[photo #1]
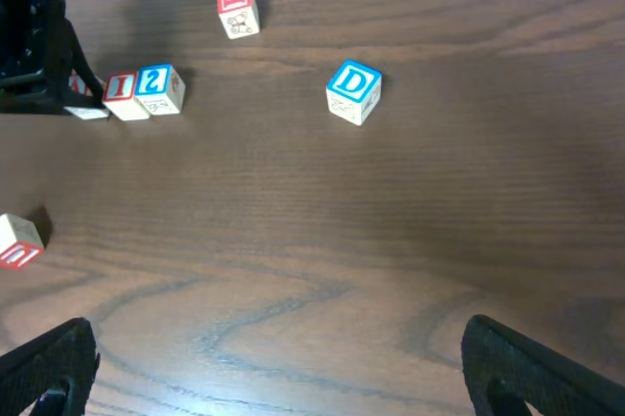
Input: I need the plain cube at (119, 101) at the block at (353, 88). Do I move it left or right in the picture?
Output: right
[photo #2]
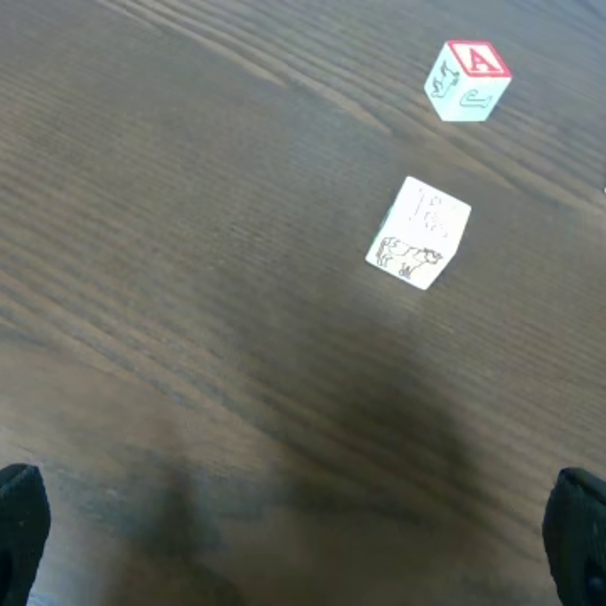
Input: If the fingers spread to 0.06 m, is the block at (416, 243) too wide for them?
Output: no
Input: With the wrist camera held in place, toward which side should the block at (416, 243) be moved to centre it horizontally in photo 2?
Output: left
